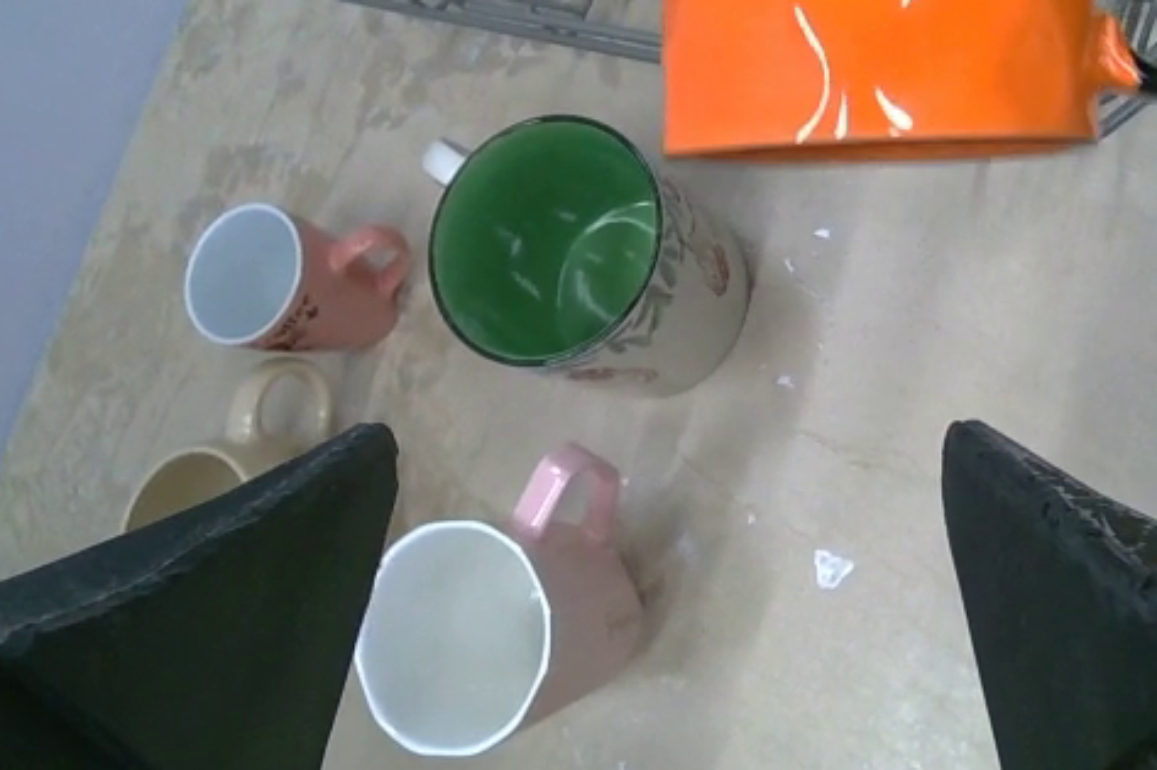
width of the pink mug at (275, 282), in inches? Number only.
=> 2.4
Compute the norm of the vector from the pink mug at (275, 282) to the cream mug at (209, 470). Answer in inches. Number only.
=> 3.7
